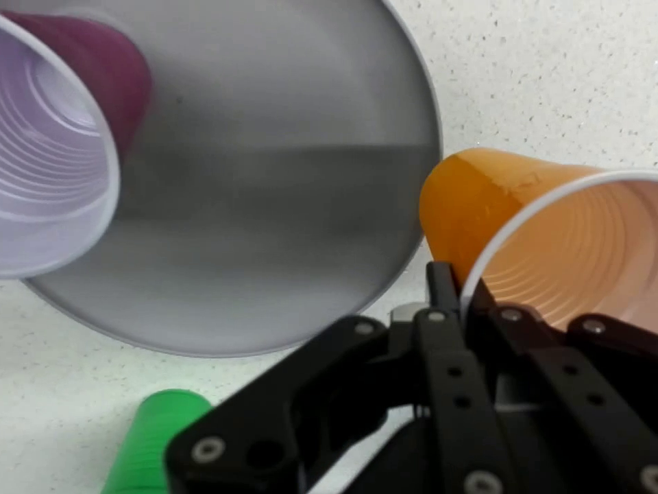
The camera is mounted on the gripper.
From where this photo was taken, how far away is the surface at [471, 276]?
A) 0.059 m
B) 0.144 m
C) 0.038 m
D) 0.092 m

B

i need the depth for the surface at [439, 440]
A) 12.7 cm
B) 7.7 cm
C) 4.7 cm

B

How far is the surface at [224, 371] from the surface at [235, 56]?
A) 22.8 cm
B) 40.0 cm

A

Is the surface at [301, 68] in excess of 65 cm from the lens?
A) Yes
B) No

B

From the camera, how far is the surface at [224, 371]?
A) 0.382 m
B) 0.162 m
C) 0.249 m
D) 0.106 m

A

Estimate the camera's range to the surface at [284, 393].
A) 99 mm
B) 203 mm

A

